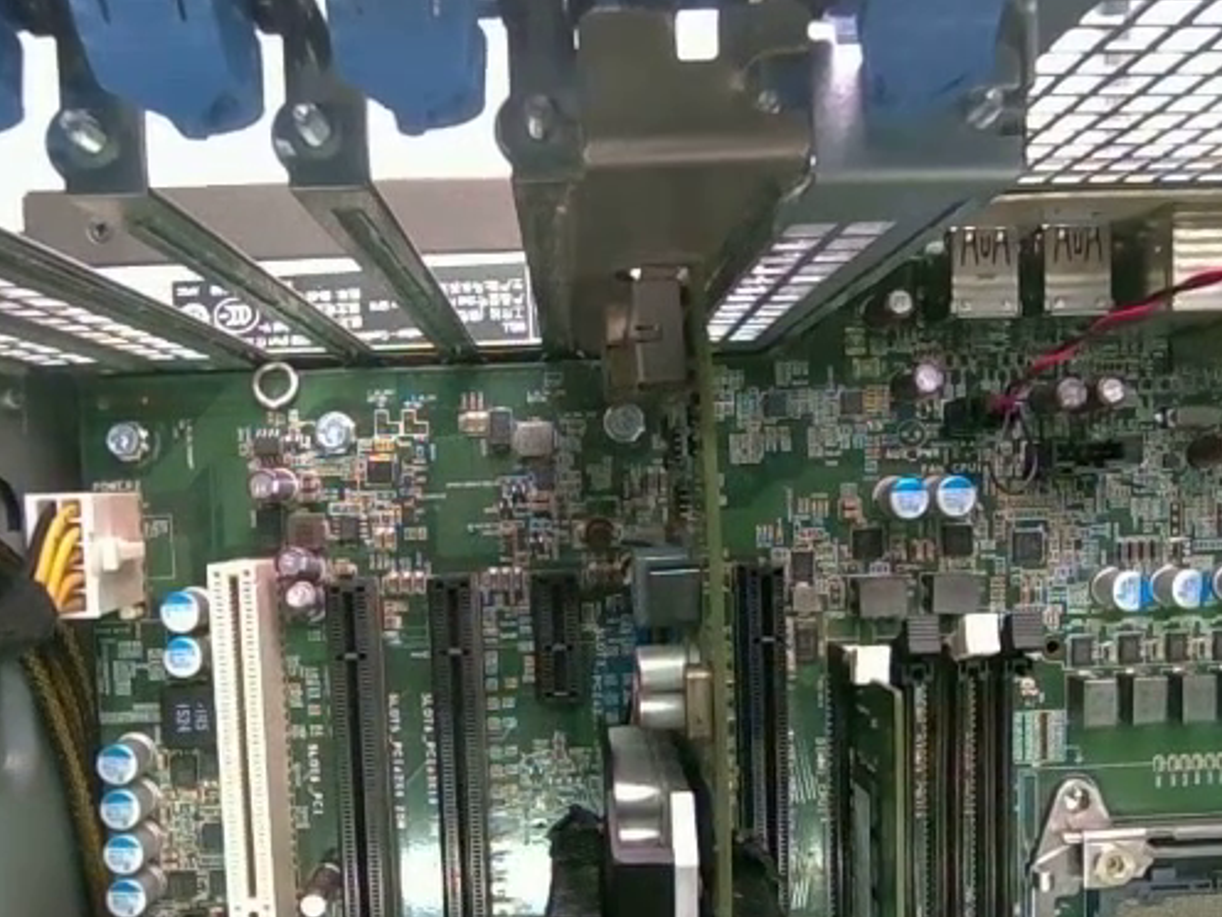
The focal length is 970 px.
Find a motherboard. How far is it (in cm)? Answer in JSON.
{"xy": [427, 472], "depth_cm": 19.7}
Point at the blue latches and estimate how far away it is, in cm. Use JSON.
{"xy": [407, 25], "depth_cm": 7.6}
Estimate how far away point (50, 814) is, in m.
0.189
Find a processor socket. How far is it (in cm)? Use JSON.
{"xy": [1218, 910], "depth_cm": 20.4}
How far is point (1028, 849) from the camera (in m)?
0.204
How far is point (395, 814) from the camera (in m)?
0.199
